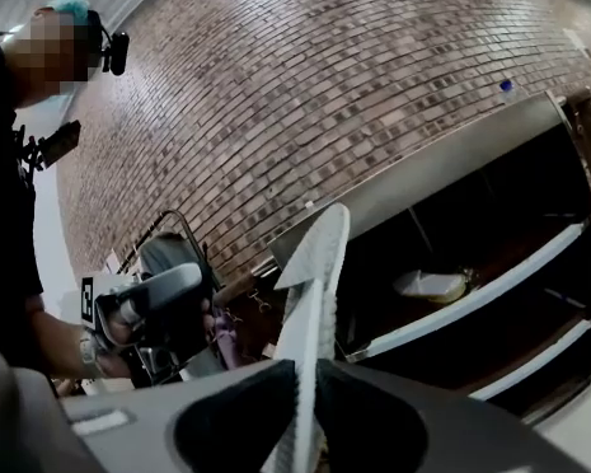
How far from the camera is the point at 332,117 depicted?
806mm

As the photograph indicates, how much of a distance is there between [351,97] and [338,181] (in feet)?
1.339

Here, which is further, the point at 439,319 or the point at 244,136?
the point at 244,136

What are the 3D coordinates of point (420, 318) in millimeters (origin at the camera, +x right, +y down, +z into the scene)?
(285, 180, 360)

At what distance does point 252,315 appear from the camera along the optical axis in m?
0.446

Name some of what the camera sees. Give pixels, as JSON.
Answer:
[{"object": "slipper", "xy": [306, 324]}]

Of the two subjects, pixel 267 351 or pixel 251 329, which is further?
pixel 251 329

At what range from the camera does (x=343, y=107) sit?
0.791 meters

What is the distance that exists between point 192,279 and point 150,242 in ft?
2.102

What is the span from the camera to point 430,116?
2.264 ft

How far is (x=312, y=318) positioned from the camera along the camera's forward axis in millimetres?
111

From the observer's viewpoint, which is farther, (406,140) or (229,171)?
(229,171)

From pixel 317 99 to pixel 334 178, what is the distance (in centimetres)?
39.8

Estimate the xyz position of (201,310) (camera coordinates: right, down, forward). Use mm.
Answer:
(-108, 81, 196)

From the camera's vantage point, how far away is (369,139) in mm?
768

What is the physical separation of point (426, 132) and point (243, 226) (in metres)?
0.941

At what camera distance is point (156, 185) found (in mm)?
1104

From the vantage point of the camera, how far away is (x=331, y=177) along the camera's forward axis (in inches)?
32.11
